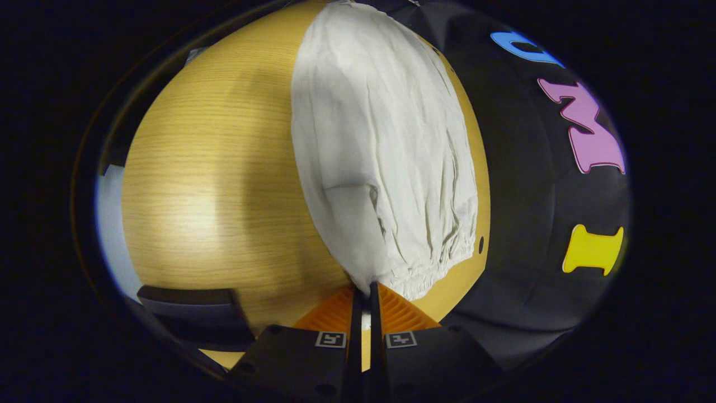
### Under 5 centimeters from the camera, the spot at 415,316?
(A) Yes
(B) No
(B) No

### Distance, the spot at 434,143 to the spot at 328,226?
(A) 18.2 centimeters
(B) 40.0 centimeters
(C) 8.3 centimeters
(A) 18.2 centimeters

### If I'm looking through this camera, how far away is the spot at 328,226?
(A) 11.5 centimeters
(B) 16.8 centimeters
(A) 11.5 centimeters

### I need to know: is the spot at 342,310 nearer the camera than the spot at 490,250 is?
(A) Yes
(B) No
(A) Yes

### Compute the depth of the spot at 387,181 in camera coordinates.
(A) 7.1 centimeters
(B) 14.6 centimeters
(B) 14.6 centimeters

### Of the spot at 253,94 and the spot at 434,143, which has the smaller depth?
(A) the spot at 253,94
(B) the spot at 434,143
(A) the spot at 253,94

